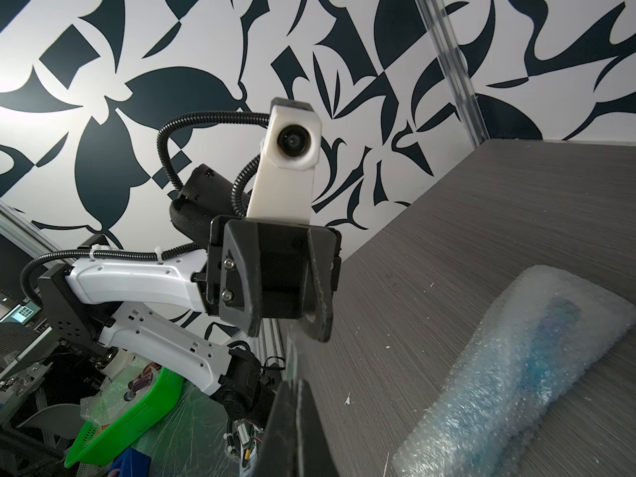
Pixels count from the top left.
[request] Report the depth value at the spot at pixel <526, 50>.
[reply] 55.5 cm
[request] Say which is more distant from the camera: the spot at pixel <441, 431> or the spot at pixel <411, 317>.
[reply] The spot at pixel <411, 317>
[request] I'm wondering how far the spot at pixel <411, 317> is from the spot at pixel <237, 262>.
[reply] 42.1 cm
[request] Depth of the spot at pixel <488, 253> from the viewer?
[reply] 49.3 cm
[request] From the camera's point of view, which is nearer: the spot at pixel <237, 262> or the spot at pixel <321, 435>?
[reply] The spot at pixel <321, 435>
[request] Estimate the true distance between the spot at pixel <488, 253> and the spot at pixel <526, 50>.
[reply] 38.6 cm
